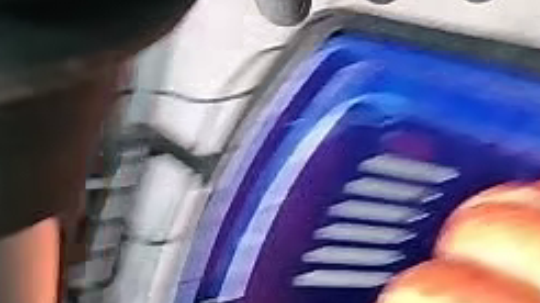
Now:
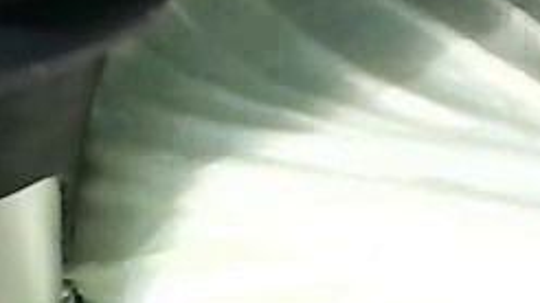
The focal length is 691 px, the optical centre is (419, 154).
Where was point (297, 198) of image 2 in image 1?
out of view
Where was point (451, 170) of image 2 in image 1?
out of view
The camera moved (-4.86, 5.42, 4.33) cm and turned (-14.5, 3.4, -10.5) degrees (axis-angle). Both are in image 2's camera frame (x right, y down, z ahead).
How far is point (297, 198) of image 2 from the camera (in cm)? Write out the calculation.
Same point in image 1: out of view, so can't triangulate
Estimated depth ~ 8.5 cm
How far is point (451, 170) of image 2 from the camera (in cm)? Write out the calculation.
Same point in image 1: out of view, so can't triangulate
Estimated depth ~ 8.6 cm
